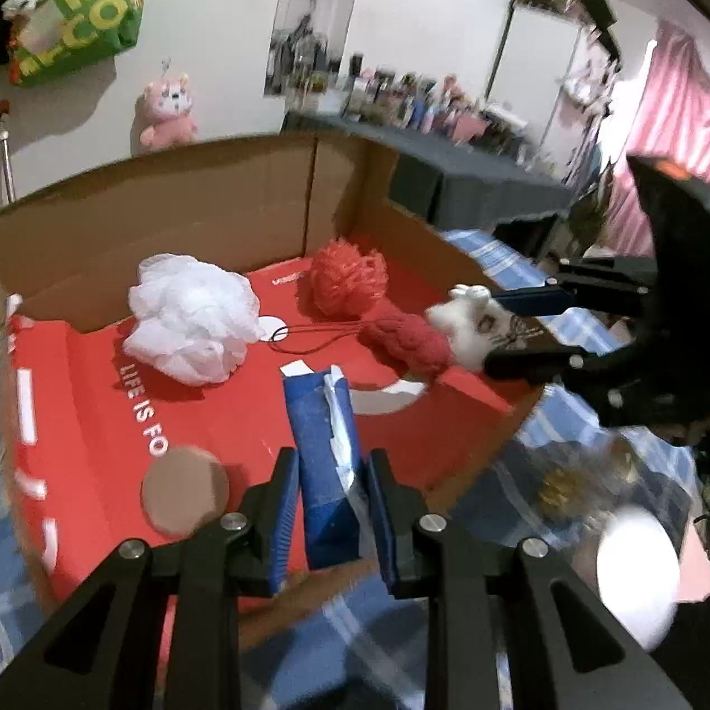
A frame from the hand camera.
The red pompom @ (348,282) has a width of 6.8 centimeters.
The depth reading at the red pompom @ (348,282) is 27.1 centimeters.
